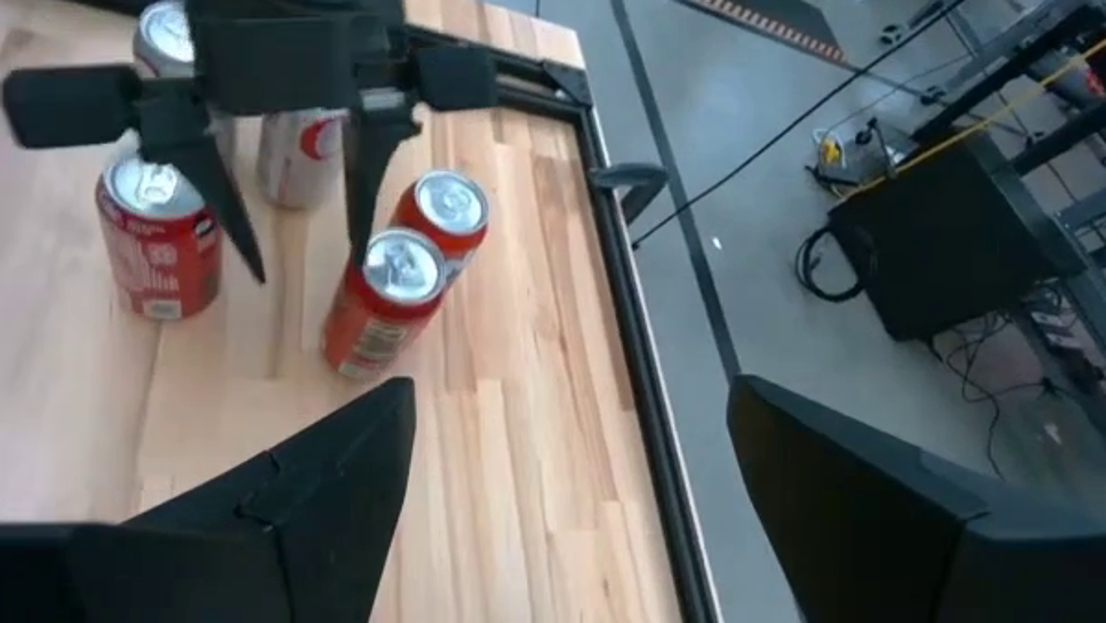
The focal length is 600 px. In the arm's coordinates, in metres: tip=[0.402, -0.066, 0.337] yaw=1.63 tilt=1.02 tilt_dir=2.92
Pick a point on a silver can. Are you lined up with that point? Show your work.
Silver can: pixel (164, 52)
Going straight down, the gripper lands at: (311, 612)
Gap right in the image ≈ -0.167 m
Gap up in the image ≈ 0.292 m
Image right, in the arm's axes = (cos(yaw), sin(yaw)) = (cos(1.63), sin(1.63)) = (-0.059, 0.998)
Image up, in the arm's axes = (-sin(yaw), cos(yaw)) = (-0.998, -0.059)
Move = gap right · image right + gap up · image up = -0.167 · (-0.059, 0.998) + 0.292 · (-0.998, -0.059) = (-0.282, -0.184) m
Target = tip + move = (0.402, -0.066) + (-0.282, -0.184) = (0.120, -0.250) m
Length of the move = √((-0.282)² + (-0.184)²) = 0.337 m
Lined up (within 0.02 m)? 0.337 ≥ 0.02, so no
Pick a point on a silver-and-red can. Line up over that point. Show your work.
Silver-and-red can: pixel (443, 207)
Going straight down, the gripper lands at: (311, 612)
Gap right in the image ≈ 0.023 m
Gap up in the image ≈ 0.234 m
Image right, in the arm's axes = (cos(yaw), sin(yaw)) = (cos(1.63), sin(1.63)) = (-0.059, 0.998)
Image up, in the arm's axes = (-sin(yaw), cos(yaw)) = (-0.998, -0.059)
Move = gap right · image right + gap up · image up = 0.023 · (-0.059, 0.998) + 0.234 · (-0.998, -0.059) = (-0.235, 0.009) m
Target = tip + move = (0.402, -0.066) + (-0.235, 0.009) = (0.167, -0.057) m
Length of the move = √((-0.235)² + 0.009²) = 0.235 m
Lined up to begin with (within 0.02 m)? 0.235 ≥ 0.02, so no
